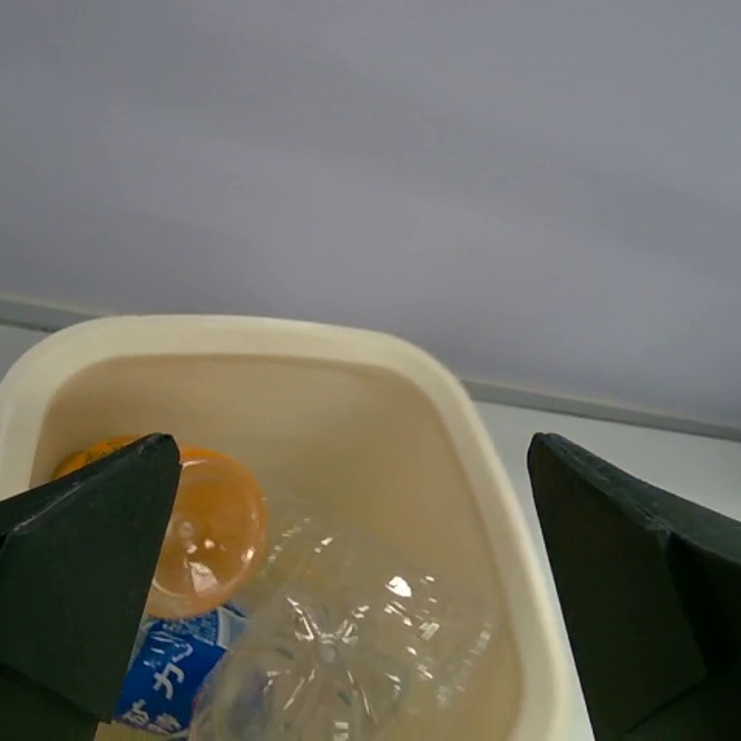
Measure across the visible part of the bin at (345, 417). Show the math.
Actual span ≈ 22.6 cm
Opposite edges: (33, 349), (549, 597)
Apparent span = √((549 - 33)² + (597 - 349)²) = 573 px
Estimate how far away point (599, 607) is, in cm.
10.6
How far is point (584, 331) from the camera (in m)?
0.661
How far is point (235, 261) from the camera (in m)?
0.529
